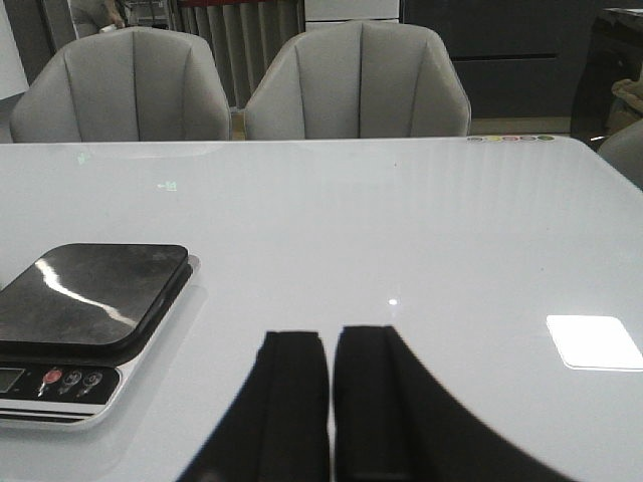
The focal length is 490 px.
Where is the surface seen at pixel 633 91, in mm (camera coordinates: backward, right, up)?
(-1429, 902, 394)

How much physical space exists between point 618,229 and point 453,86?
1.743 feet

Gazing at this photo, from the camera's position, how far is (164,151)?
0.857 m

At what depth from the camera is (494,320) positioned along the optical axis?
406 mm

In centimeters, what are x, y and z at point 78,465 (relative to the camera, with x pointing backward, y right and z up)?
(-30.1, -14.5, -14.2)

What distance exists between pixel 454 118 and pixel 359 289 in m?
0.634

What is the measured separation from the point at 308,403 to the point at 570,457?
0.272 meters

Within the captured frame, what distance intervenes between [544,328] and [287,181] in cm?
40.8

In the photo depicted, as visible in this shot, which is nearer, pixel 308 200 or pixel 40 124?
pixel 308 200

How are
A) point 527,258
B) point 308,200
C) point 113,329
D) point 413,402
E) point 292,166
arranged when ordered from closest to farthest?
1. point 413,402
2. point 113,329
3. point 527,258
4. point 308,200
5. point 292,166

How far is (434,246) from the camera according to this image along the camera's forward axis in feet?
1.704

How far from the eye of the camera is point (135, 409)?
0.337 metres

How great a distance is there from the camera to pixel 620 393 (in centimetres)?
33.2

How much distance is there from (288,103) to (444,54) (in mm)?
345

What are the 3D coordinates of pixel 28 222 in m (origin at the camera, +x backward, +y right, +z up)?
(-0.620, -0.360, 0.009)

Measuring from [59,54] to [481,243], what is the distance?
3.484ft

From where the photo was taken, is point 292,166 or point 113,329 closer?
point 113,329

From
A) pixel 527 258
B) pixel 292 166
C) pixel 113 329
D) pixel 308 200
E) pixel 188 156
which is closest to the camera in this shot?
pixel 113 329

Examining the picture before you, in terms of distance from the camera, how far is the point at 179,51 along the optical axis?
3.688 ft

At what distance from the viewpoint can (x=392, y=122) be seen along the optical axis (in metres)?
1.099

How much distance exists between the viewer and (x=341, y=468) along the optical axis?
7.4 centimetres

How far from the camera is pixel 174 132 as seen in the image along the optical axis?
45.59 inches

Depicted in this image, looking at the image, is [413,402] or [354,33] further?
[354,33]
